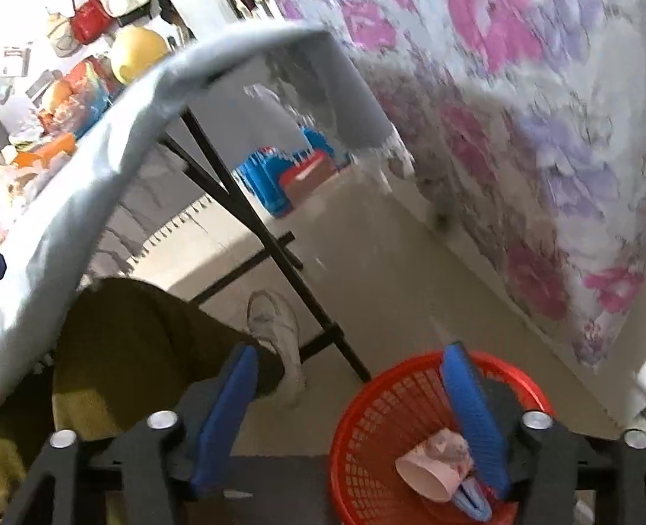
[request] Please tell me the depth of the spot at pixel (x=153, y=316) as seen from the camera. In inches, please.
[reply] 13.1 in
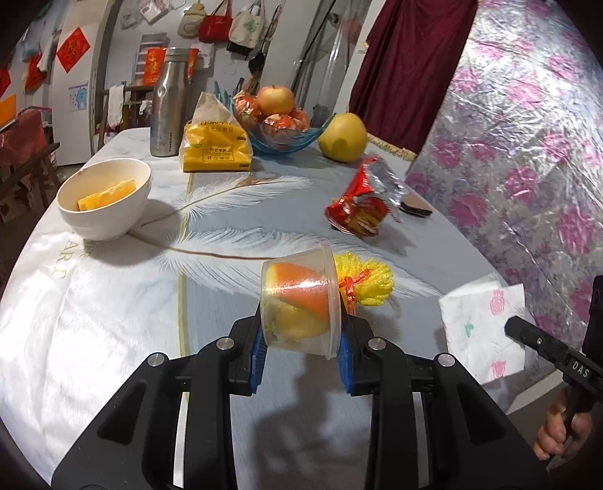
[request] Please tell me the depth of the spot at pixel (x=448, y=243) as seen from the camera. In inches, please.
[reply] 15.4 in
